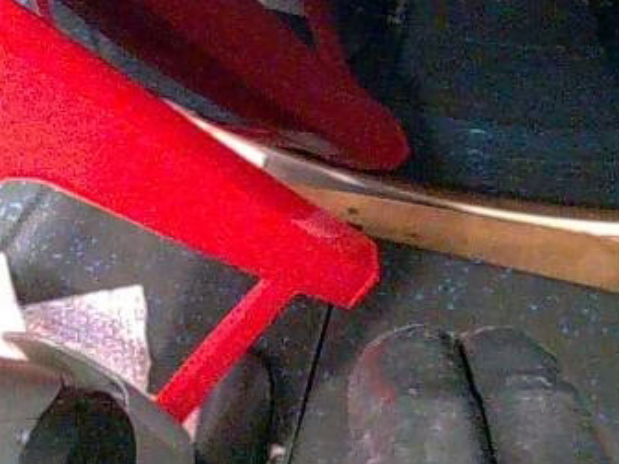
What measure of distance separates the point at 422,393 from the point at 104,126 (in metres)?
0.28

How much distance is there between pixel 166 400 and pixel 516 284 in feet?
1.00

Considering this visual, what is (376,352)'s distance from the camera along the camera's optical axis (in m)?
0.09

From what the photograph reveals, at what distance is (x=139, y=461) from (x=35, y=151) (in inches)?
6.06

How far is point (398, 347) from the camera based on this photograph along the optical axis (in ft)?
0.28

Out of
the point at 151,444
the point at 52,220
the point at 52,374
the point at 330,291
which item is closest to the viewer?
the point at 52,374

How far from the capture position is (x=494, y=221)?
0.67 meters

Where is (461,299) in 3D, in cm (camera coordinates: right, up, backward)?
(13.1, -5.9, -63.2)

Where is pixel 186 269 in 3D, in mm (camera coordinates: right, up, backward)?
(-112, -37, -693)

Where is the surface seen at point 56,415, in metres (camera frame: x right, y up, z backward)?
(-0.096, -0.070, -0.282)

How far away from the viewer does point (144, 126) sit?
1.149 feet

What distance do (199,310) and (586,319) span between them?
1.110ft

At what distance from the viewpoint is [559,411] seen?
0.223 feet

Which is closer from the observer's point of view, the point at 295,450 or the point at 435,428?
the point at 435,428

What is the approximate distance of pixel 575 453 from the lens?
0.06 metres

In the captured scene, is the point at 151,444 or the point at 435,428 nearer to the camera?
the point at 435,428

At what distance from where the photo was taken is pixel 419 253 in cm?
64.9

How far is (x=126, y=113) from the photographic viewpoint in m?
0.34

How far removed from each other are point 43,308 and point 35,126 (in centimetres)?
45.2

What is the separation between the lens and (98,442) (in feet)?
0.96

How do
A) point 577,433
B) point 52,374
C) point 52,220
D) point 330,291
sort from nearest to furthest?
point 577,433
point 52,374
point 330,291
point 52,220

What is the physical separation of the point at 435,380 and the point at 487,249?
607mm

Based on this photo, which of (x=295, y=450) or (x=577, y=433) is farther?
(x=295, y=450)
